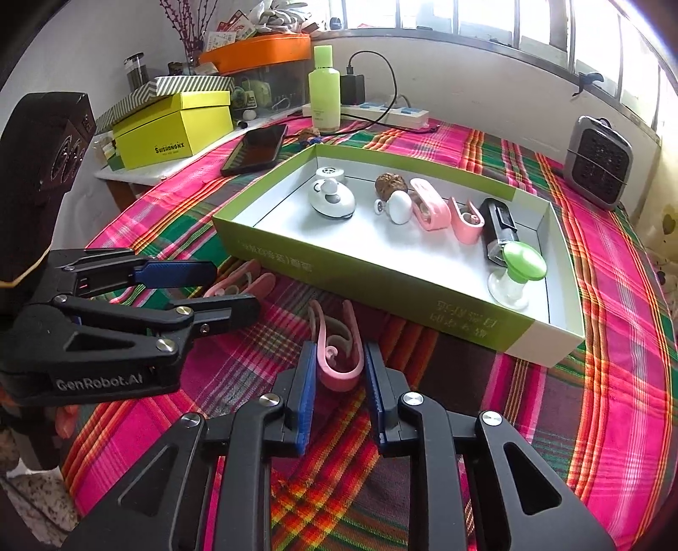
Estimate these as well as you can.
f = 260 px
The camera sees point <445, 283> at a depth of 15.9 cm.
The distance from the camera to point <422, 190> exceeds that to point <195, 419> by 12.5 cm.
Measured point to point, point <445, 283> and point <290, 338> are 10.3 cm apart.
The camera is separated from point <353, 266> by 13.0 cm.
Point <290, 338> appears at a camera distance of 14.2 cm.
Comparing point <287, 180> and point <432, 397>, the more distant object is point <287, 180>.
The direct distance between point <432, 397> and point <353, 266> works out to 7.8 cm.
